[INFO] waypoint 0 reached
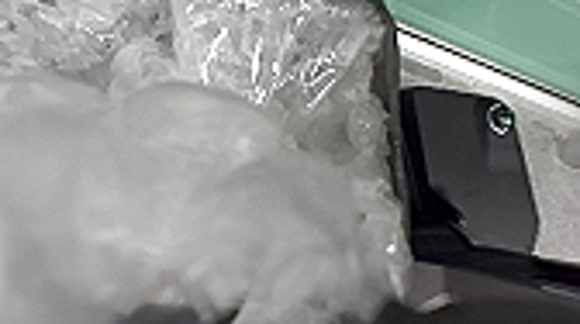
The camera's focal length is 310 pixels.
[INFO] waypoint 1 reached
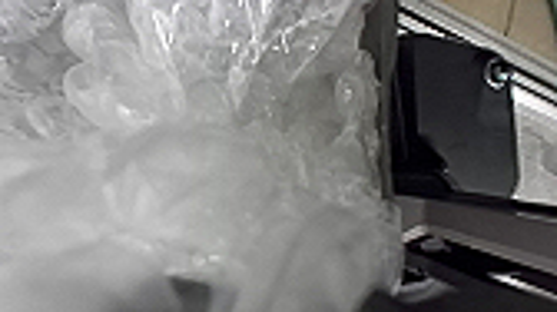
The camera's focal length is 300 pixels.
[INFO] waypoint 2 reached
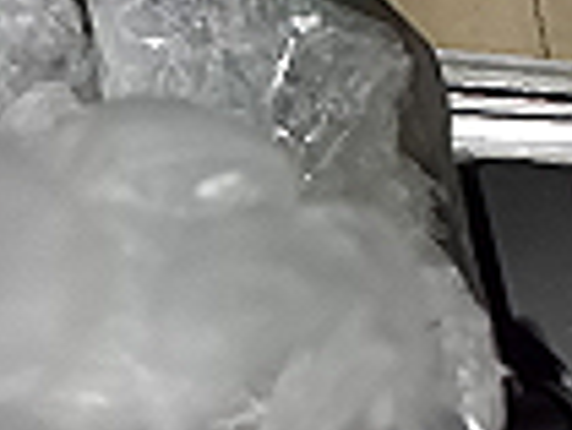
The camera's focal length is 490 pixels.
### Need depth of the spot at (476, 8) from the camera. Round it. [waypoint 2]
Around 96 centimetres.

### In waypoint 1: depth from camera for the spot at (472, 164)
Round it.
It's roughly 54 centimetres from the lens.

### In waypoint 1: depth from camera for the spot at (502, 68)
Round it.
56 centimetres or so.

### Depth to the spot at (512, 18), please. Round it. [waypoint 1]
94 centimetres from the camera.

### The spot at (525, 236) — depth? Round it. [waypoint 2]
Roughly 54 centimetres from the viewpoint.

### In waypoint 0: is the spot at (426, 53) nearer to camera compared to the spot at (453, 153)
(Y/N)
N.

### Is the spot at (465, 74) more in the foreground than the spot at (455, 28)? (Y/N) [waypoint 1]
Y.

